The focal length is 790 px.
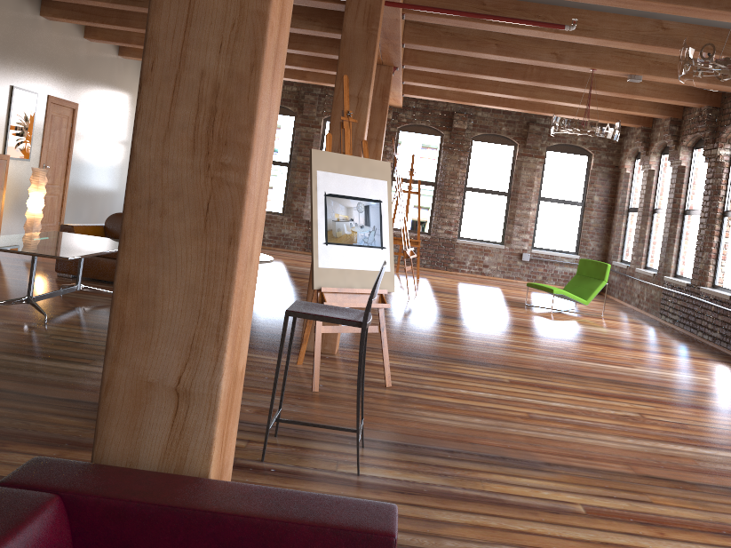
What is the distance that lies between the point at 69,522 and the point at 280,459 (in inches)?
84.6

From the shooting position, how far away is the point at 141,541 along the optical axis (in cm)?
173

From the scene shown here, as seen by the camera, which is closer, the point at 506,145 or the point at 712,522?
the point at 712,522

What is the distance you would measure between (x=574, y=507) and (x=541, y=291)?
10.7 m

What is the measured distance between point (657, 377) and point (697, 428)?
1805 mm

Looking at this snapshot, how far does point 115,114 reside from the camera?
45.4 feet

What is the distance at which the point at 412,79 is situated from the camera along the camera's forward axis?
468 inches

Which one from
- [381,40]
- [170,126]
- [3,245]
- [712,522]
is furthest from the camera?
[381,40]

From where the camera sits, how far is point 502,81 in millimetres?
10674

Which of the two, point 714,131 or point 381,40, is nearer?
point 381,40

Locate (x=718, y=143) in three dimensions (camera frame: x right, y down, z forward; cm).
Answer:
(472, -174, 1024)

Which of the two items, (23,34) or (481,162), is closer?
(23,34)

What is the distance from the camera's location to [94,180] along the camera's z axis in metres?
13.4

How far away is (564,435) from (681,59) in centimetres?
245

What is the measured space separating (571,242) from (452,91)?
4.23m

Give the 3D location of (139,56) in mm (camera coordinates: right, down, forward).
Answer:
(-3902, -3751, 13519)

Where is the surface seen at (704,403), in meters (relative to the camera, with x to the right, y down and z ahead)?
(2.74, 1.05, 6.32)

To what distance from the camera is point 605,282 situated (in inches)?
446

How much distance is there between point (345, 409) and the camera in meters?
4.83

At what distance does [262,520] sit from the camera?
67.4 inches

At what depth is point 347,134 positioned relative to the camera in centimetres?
554

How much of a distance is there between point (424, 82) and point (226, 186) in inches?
411

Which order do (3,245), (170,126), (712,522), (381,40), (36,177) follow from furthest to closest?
(36,177) → (381,40) → (3,245) → (712,522) → (170,126)
